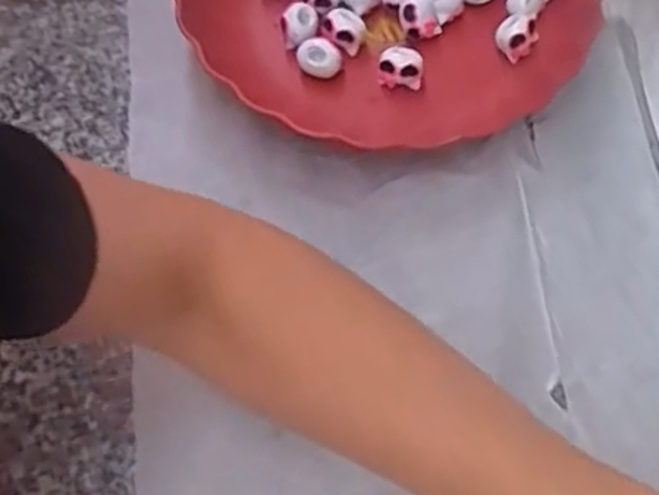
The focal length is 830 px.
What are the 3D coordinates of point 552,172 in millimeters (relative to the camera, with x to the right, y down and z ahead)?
(129, -43, 467)

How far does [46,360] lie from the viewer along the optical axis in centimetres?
43.2

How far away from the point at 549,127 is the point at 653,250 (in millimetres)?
92

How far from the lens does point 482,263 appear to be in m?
0.438

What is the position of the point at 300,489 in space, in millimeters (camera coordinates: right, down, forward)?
(-12, 112, 406)

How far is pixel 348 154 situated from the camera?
468 mm

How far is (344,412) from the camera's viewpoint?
0.330 m

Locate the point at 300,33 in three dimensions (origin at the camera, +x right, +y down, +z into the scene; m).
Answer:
(-0.016, -0.127, 0.485)

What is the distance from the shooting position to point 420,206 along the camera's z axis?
0.457m

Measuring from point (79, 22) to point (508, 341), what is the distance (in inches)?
12.45

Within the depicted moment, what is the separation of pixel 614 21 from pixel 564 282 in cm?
17.5

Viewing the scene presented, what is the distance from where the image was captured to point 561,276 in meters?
0.445

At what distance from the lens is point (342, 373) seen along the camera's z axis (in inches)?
12.98

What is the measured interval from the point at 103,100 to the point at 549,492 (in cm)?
32.8

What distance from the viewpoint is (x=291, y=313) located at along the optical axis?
0.330 metres

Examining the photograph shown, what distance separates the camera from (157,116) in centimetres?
48.4

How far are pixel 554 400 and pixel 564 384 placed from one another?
10mm

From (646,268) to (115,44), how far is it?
334 millimetres
